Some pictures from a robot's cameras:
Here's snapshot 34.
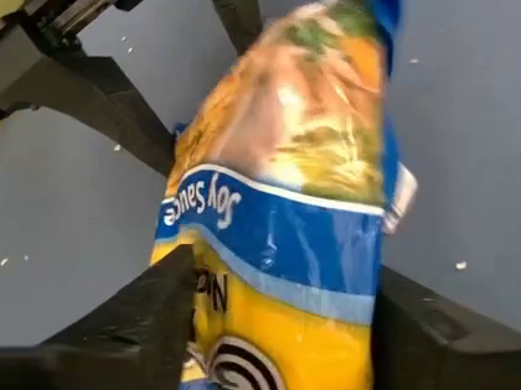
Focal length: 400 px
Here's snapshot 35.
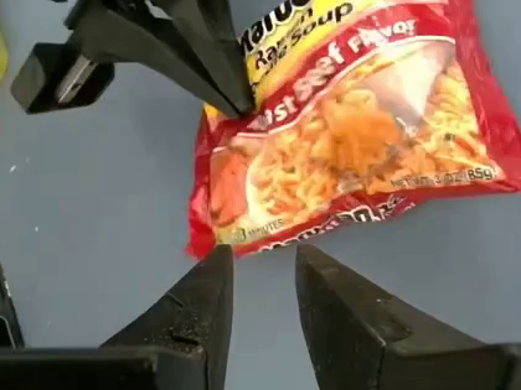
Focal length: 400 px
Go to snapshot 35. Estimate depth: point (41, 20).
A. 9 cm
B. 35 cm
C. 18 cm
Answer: B
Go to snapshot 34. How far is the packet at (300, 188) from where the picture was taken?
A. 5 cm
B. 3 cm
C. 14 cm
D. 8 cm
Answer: D
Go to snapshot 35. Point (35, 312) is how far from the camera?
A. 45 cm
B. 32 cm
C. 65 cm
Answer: B
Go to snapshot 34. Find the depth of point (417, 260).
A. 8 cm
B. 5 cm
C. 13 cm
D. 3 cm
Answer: C
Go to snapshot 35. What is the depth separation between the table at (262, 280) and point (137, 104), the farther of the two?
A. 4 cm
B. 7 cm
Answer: B
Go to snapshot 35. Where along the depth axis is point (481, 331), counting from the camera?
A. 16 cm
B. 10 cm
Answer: A
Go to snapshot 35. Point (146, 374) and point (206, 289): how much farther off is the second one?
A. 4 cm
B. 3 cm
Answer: A
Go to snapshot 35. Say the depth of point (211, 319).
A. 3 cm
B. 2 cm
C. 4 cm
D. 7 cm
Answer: D
